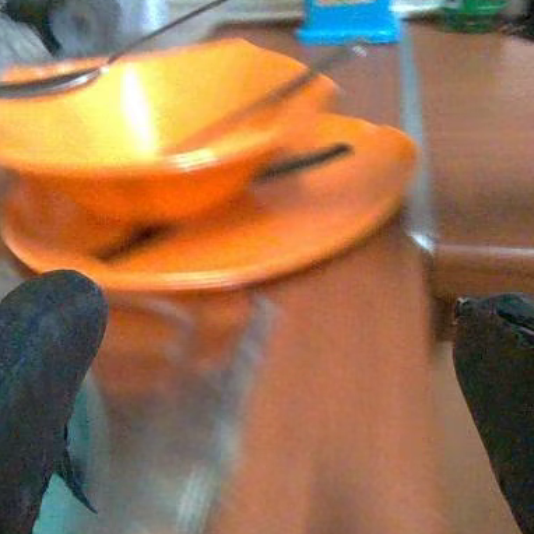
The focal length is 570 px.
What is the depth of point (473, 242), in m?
0.279
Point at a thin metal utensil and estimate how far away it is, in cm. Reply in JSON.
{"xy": [60, 83], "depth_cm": 33.4}
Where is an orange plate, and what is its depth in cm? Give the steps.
Position in the image: (294, 220)
Opposite edges: (20, 259), (413, 170)
Size in the image = sqrt((413 - 20)^2 + (259 - 170)^2) = 403 px
Real size: about 20.2 cm
Depth = focal length * real size / size in the image = 570 * 20.2 / 403 = 28.6 cm
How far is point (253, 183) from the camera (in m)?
0.325
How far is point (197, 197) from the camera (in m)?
0.262
